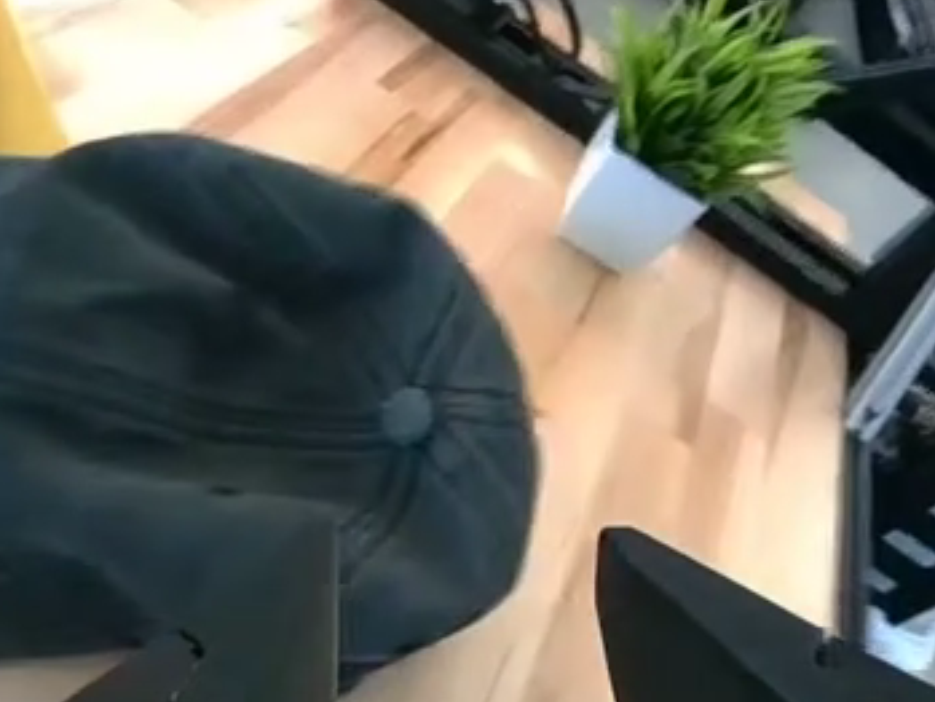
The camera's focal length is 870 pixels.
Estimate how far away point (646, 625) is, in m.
0.09
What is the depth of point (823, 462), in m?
0.50
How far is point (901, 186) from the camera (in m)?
0.83
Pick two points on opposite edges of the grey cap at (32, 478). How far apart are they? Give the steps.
True size ≈ 13.4 cm
Opposite edges: (25, 658), (45, 160)
Apparent size = √((45 − 25)² + (658 − 160)²) = 498 px
